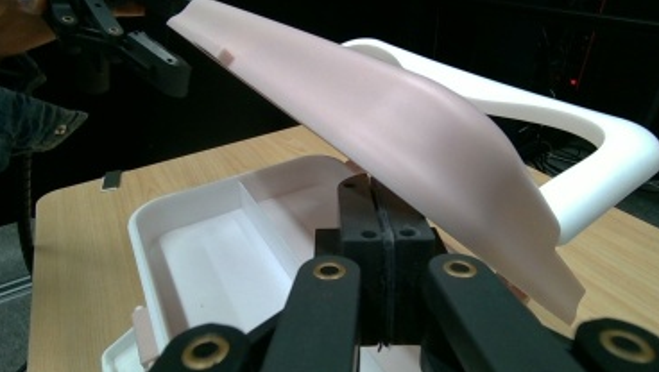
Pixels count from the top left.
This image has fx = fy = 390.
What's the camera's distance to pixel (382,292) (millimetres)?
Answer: Pixel (382,292) sits about 81 millimetres away.
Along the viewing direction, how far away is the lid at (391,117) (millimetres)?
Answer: Somewhere near 87 millimetres.
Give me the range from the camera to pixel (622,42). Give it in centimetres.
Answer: Maybe 166.5 centimetres.
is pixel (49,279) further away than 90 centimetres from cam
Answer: no
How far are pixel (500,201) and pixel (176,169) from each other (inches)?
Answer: It comes to 21.5 inches.
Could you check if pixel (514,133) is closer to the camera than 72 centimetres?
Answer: no
